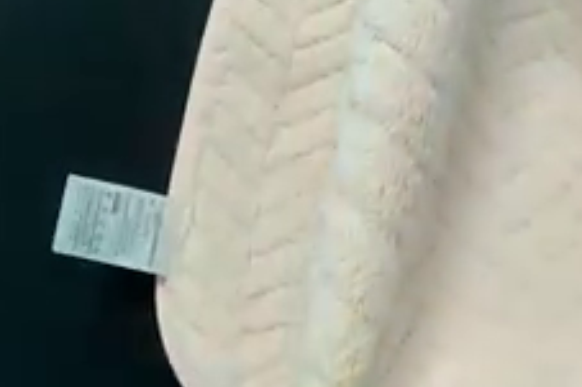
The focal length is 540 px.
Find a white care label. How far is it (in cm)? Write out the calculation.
Position in the image: (106, 224)
Edge pixels: (104, 262), (121, 184)
Span in the image = √((121 - 104)² + (262 - 184)²) = 80 px
Real span ≈ 3.2 cm
Distance = focal length · real span / span in the image = 540 · 3.2 / 80 = 21.6 cm
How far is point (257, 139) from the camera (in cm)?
20.7
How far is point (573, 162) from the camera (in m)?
0.167
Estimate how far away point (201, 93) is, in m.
0.211
